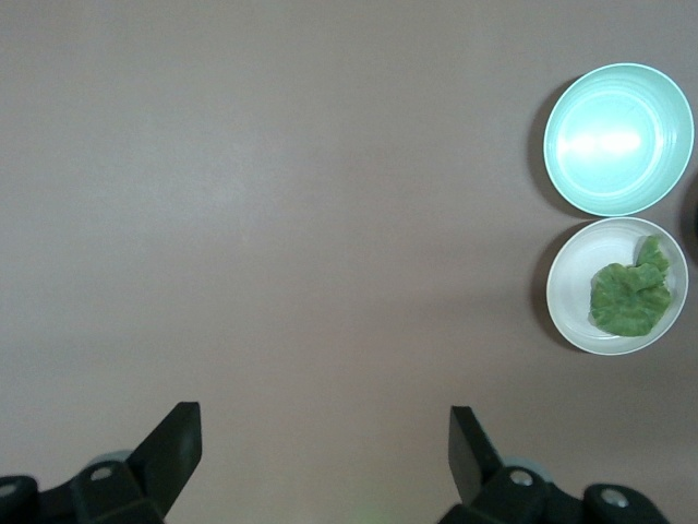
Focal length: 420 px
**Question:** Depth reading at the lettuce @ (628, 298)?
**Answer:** ~60.3 cm

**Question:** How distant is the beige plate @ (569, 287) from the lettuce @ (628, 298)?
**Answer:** ~8.3 cm

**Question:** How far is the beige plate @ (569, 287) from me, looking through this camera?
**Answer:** ~61.1 cm

